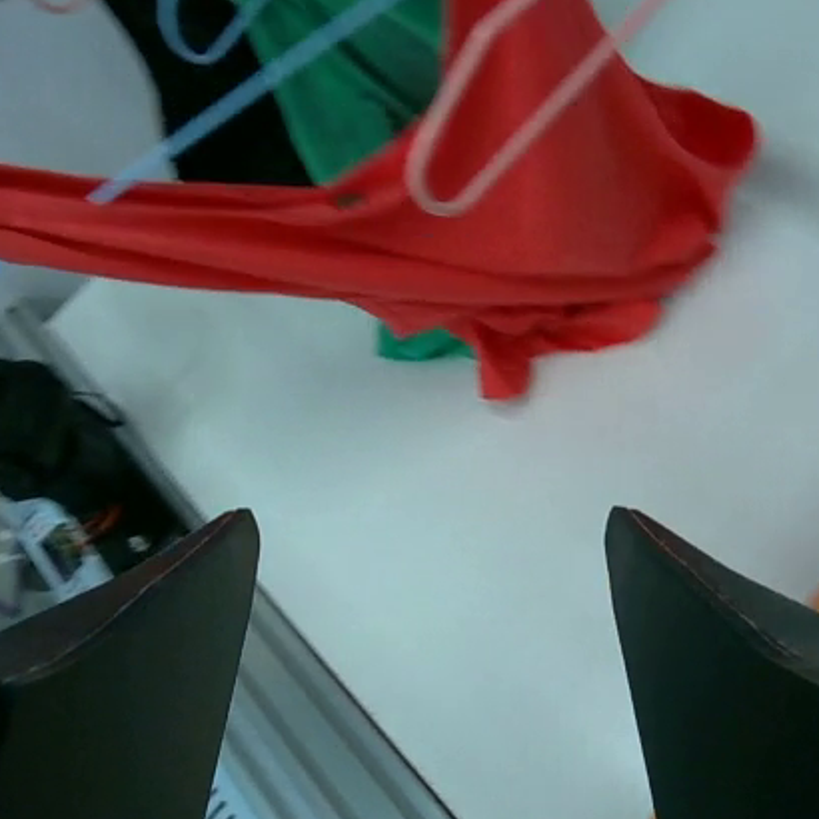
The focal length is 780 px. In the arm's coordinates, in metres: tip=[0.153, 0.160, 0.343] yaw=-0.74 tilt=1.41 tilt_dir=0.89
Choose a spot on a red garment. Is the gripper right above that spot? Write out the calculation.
Red garment: pixel (604, 216)
Where the gripper would land: (653, 753)
Gap right in the image ≈ 0.024 m, after correcting for the viewing angle (in raw pixels, the point is left of the landing spot)
Gap up in the image ≈ 0.269 m
Image right, in the arm's axes = (cos(yaw), sin(yaw)) = (cos(-0.74), sin(-0.74)) = (0.738, -0.674)
Image up, in the arm's axes = (-sin(yaw), cos(yaw)) = (0.674, 0.738)
Move = gap right × image right + gap up × image up = 0.024 × (0.738, -0.674) + 0.269 × (0.674, 0.738) = (0.199, 0.182) m
Goal = tip + move = (0.153, 0.160) + (0.199, 0.182) = (0.352, 0.342) m
Distance to move = √(0.199² + 0.182²) = 0.270 m
Lined up (within 0.02 m)? 0.270 ≥ 0.02, so no
